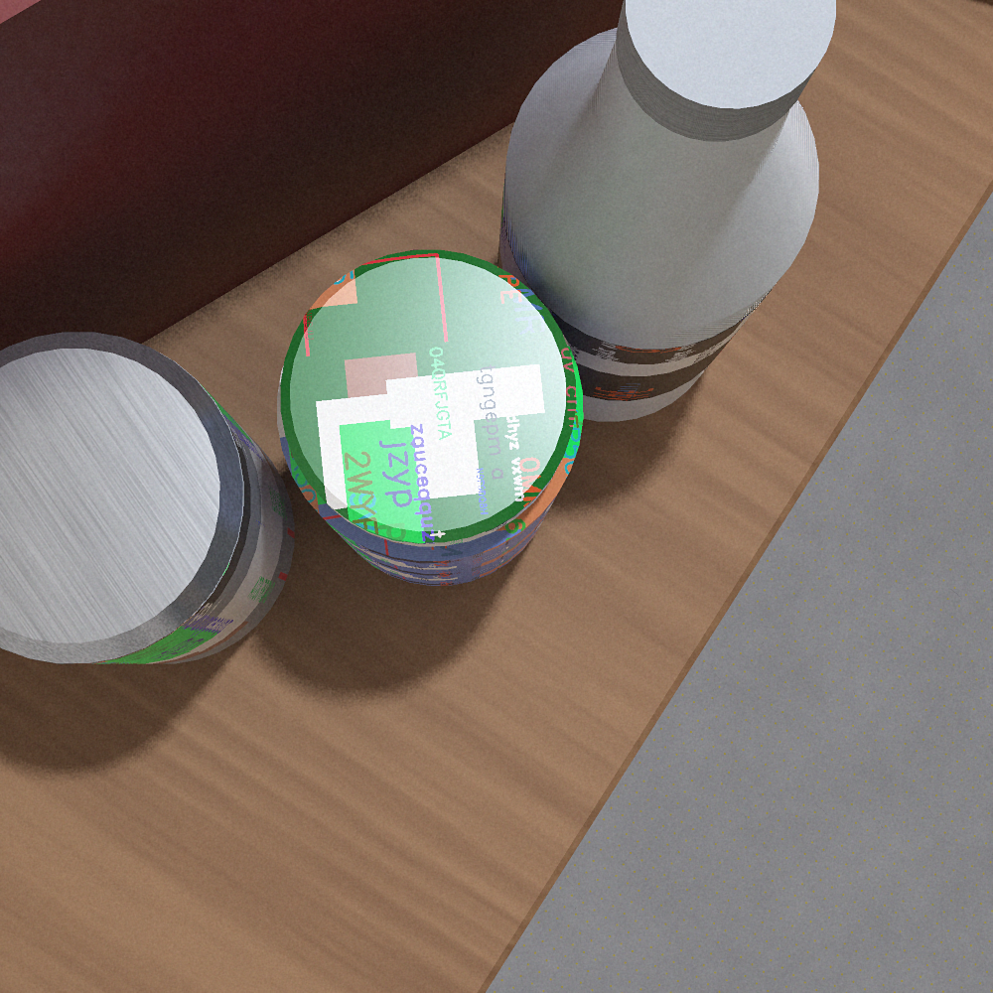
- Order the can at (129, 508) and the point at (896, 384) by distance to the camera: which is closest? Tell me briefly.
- The closer one is the can at (129, 508).
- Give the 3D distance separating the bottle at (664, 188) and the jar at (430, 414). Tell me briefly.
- I get 2.6 inches.
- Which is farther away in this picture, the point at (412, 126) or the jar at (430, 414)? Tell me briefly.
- That would be the point at (412, 126).
